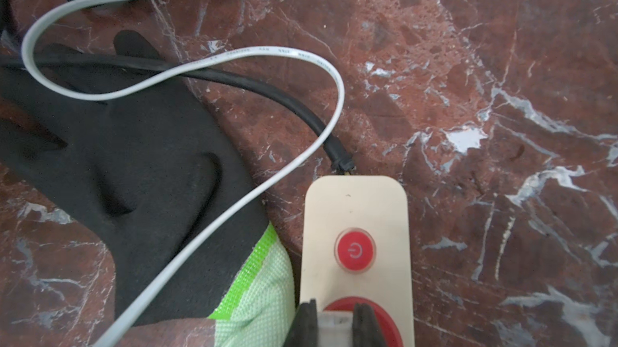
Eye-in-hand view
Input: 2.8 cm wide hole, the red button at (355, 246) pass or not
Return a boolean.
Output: true
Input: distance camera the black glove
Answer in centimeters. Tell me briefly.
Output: Roughly 15.4 cm.
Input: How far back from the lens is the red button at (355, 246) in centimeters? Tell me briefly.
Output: I'd estimate 11.2 cm.
